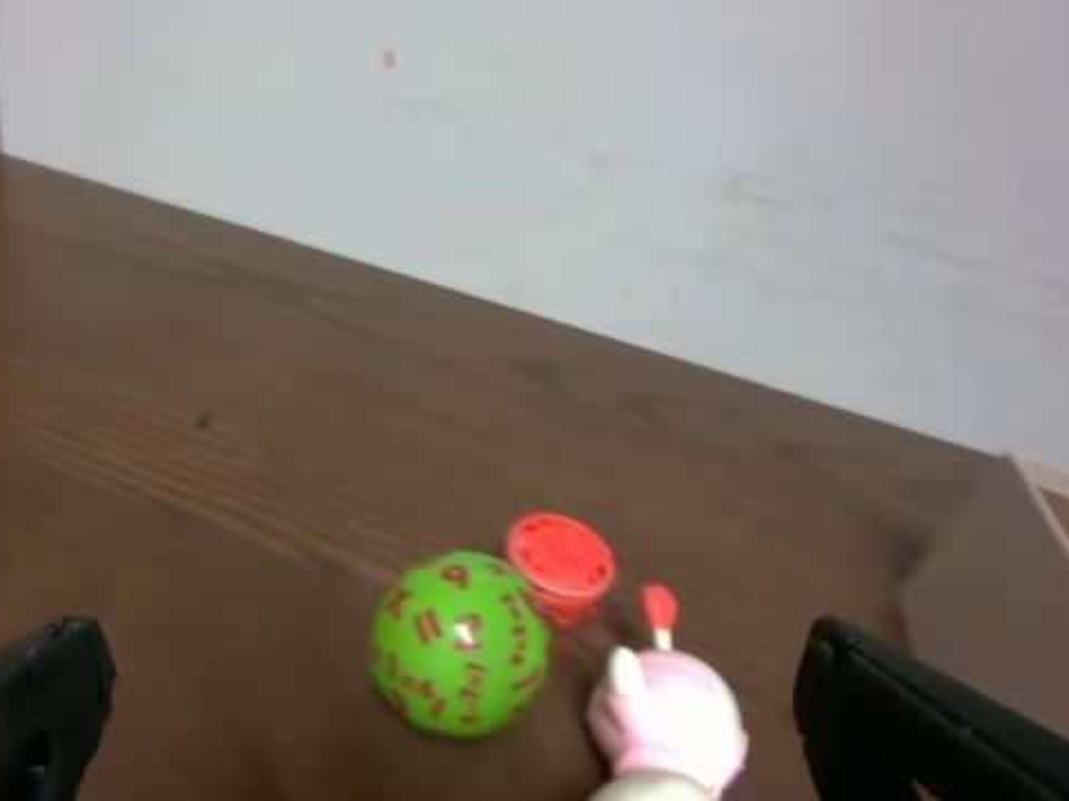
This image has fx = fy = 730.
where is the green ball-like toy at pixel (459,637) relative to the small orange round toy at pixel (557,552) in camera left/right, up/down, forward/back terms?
left 48 mm; down 7 mm; back 100 mm
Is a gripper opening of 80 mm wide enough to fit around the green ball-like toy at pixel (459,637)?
yes
